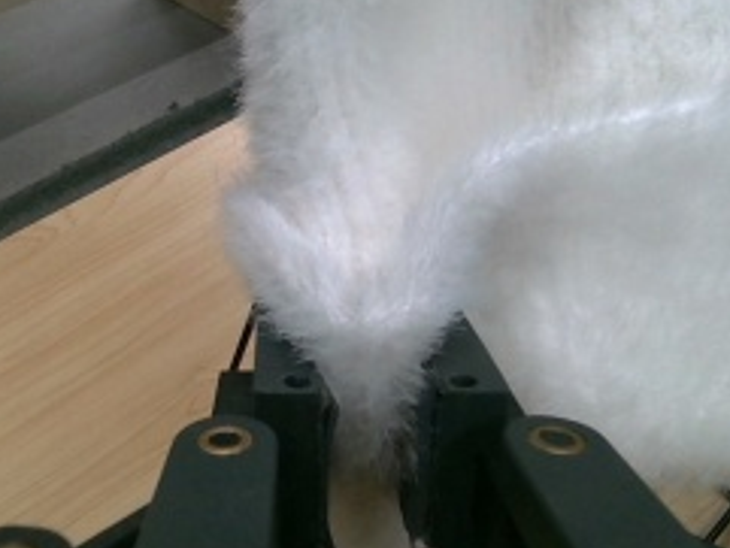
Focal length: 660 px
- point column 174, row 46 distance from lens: 1.70 metres
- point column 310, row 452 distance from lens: 0.08 metres
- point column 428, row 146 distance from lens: 0.10 metres
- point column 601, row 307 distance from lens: 0.11 metres
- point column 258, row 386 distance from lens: 0.08 metres
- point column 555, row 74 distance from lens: 0.11 metres
